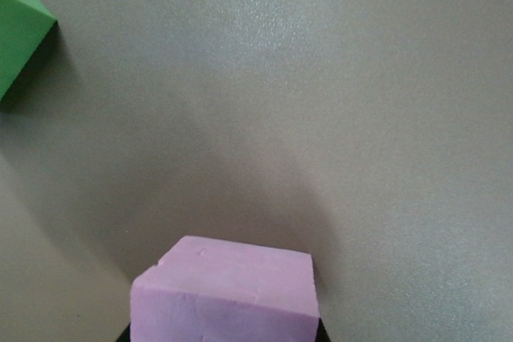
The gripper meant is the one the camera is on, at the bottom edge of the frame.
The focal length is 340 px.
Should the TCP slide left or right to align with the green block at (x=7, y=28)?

left

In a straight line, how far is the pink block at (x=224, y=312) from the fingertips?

61 millimeters

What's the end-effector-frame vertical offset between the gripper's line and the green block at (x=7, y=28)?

up: 142 millimeters

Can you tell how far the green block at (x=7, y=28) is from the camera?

144 millimeters

